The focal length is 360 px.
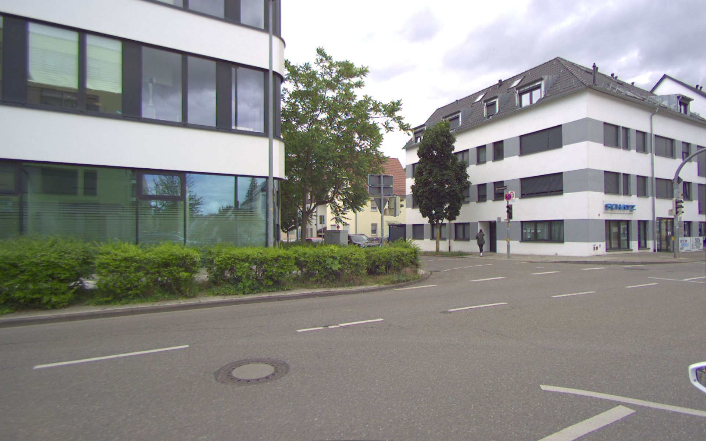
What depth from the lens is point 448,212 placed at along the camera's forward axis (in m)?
26.8

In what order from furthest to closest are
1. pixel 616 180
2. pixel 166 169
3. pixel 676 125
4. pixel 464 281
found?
pixel 676 125 → pixel 616 180 → pixel 166 169 → pixel 464 281

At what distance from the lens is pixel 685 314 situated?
6060 mm

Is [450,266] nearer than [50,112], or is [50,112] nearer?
[50,112]

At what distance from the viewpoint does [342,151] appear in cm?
1697

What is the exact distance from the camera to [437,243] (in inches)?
1217

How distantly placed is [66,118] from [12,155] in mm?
1617

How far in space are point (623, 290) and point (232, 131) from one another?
12169 mm

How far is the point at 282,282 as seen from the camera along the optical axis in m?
9.62

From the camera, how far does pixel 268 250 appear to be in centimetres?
936

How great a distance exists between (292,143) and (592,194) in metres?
17.3

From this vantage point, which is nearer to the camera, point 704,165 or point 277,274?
point 277,274

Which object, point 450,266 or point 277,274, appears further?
point 450,266

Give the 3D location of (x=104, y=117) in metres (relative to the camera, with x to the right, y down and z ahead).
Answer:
(-7.38, -3.01, 10.65)

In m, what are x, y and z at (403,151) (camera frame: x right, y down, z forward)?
(4.65, -6.67, 35.02)

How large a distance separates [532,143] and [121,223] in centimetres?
2292

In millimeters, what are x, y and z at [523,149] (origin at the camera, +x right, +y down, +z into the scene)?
(11147, -4726, 24008)

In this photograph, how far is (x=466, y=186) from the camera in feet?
92.7

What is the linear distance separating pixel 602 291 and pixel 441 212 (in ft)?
61.3

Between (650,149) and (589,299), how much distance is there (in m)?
23.4

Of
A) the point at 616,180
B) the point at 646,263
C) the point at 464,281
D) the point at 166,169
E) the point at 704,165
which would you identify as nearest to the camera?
the point at 464,281

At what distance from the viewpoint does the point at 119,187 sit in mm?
10974

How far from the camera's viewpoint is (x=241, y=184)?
504 inches
